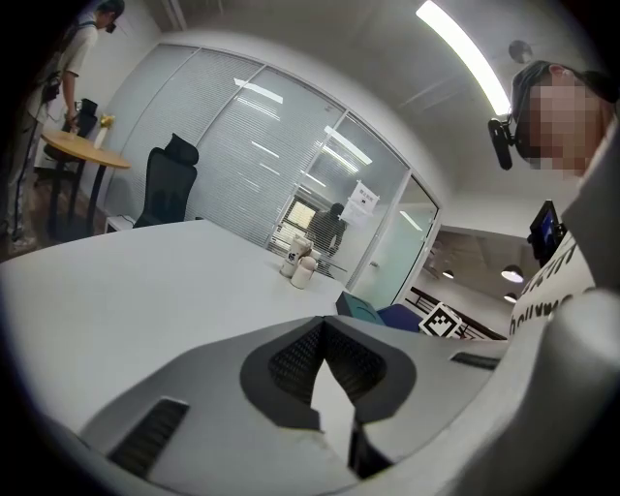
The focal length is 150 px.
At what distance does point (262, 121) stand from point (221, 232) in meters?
1.157

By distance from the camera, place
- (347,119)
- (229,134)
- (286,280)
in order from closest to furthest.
(286,280)
(229,134)
(347,119)

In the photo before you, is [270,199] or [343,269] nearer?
[270,199]

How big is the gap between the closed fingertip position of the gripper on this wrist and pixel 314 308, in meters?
0.428

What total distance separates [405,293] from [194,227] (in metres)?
2.478

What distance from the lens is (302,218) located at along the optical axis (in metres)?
1.404

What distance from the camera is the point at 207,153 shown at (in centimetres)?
102.4

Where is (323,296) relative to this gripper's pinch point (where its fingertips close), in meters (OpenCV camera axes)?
(0.026, 0.178, 0.533)

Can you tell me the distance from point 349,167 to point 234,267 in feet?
4.746

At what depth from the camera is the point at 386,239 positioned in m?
1.736

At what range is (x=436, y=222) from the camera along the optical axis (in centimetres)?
191.6

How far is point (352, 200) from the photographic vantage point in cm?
148.9

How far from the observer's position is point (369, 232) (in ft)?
5.388

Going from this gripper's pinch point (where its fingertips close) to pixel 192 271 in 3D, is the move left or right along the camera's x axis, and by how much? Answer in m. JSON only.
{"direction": "left", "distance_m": 0.341}

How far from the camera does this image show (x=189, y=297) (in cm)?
24.4

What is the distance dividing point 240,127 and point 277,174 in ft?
1.968

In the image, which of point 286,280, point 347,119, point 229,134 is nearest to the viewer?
point 286,280

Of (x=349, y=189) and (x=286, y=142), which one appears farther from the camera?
(x=349, y=189)

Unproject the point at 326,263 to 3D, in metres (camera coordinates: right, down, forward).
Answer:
(0.125, 0.184, 1.581)

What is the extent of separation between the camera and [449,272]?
346.8cm

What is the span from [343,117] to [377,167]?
26.16 inches

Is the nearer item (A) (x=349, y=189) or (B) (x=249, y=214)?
(B) (x=249, y=214)

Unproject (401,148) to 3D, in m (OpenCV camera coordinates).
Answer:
(1.109, -1.264, 1.516)

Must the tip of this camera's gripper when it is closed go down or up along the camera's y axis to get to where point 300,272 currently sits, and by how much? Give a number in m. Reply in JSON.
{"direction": "down", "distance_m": 0.059}

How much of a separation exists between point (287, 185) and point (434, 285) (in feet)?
17.483

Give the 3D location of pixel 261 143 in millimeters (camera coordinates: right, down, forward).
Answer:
(-502, -946, 1136)

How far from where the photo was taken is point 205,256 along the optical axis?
17.09 inches
